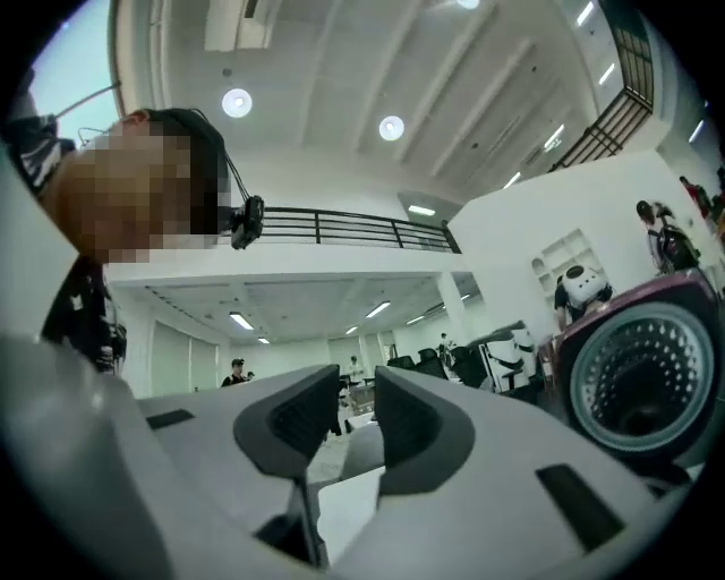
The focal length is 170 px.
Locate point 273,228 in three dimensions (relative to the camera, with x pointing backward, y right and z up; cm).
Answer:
(-249.0, -138.4, 91.4)

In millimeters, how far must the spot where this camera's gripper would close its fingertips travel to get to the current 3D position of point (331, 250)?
2370

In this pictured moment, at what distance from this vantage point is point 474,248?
3245 millimetres

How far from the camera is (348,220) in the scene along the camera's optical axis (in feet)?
10.233

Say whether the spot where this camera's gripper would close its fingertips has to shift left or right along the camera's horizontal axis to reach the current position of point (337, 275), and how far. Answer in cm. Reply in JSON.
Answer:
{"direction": "left", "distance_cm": 31.6}

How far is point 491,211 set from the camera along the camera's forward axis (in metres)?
2.758

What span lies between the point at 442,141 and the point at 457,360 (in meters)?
6.020

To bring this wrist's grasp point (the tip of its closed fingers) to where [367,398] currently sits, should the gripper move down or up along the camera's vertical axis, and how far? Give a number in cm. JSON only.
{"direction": "down", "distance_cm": 307.1}

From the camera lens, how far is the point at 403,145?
4.220m

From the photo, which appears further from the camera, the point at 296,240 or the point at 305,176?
the point at 305,176

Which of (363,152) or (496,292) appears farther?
(363,152)

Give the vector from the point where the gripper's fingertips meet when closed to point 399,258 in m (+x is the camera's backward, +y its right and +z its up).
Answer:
(-2.650, 0.645, 0.492)

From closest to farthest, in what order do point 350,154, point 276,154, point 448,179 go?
point 276,154 < point 350,154 < point 448,179

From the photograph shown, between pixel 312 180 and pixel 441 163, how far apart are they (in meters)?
4.291

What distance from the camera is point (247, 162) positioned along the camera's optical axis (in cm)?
286.4

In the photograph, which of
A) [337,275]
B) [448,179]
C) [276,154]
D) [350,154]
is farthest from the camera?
[448,179]

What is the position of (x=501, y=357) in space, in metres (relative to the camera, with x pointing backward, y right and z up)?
(-1.659, 1.723, -0.881)

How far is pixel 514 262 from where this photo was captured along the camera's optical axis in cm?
241.1

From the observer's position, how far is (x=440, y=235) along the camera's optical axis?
156.95 inches

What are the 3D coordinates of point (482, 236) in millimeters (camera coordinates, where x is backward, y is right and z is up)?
(-3020, 2496, 1014)

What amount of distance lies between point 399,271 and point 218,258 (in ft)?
8.376

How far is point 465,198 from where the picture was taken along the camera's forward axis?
5.433m

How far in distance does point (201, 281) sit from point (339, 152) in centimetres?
452.0

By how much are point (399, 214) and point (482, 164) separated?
445.1cm

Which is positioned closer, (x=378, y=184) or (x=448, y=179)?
(x=378, y=184)

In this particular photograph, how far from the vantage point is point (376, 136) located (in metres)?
3.903

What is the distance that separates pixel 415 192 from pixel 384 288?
9.549 ft
